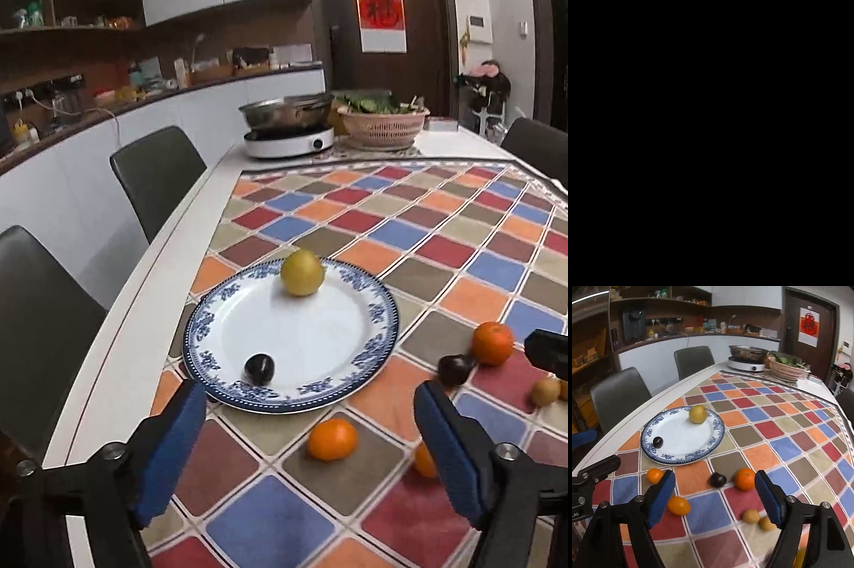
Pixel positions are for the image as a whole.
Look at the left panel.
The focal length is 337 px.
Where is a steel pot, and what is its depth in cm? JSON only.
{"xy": [286, 114], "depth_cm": 74.2}
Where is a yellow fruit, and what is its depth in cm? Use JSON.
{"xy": [301, 272], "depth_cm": 35.3}
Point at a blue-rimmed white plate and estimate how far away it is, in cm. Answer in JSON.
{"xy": [341, 330], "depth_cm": 32.7}
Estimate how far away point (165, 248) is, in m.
0.51
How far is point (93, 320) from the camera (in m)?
0.69
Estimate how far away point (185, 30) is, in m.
1.55
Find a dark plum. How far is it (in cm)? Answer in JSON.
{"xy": [259, 368], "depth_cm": 27.5}
